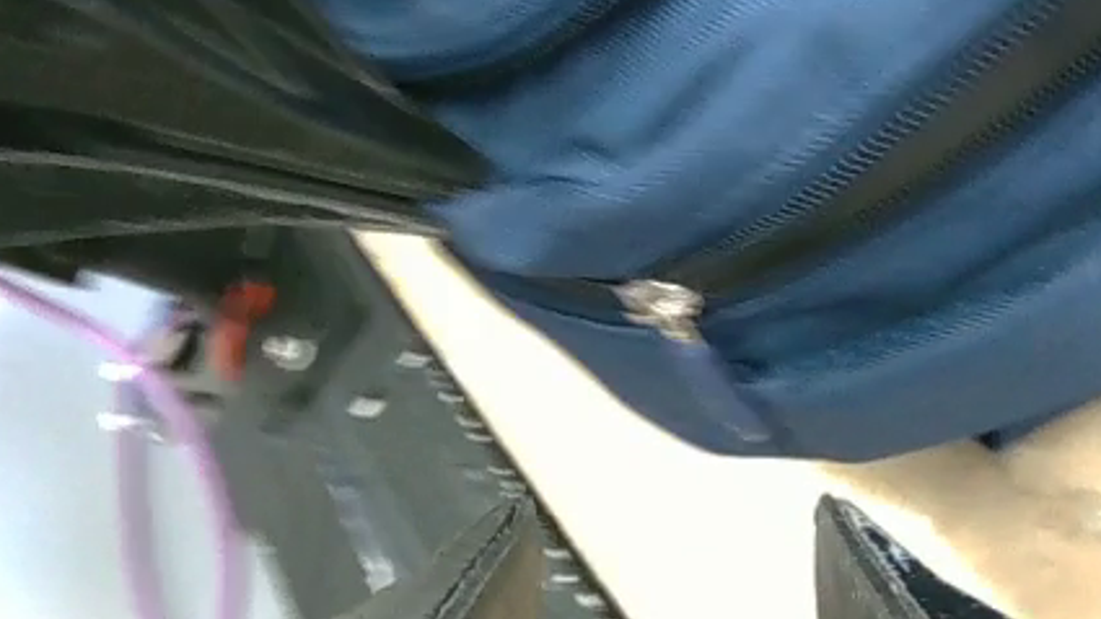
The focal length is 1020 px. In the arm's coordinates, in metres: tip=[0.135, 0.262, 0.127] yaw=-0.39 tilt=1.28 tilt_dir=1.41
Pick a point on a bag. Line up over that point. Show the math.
Bag: pixel (1050, 71)
Going straight down, the gripper lands at: (976, 605)
Offset right in the picture ≈ 0.058 m
Offset up in the picture ≈ 0.058 m
Picture right, in the arm's axes = (cos(yaw), sin(yaw)) = (cos(-0.39), sin(-0.39)) = (0.925, -0.380)
Picture up, in the arm's axes = (-sin(yaw), cos(yaw)) = (0.380, 0.925)
Move = offset right × picture right + offset up × picture up = 0.058 × (0.925, -0.380) + 0.058 × (0.380, 0.925) = (0.076, 0.032) m
Goal = tip + move = (0.135, 0.262) + (0.076, 0.032) = (0.211, 0.294) m
Length of the move = √(0.076² + 0.032²) = 0.082 m
Lined up to begin with (within 0.02 m)? 0.082 ≥ 0.02, so no
